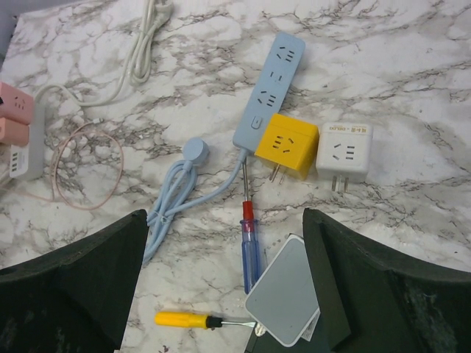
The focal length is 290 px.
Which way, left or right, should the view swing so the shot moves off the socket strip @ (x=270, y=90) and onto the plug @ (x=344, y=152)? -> right
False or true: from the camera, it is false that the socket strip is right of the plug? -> true
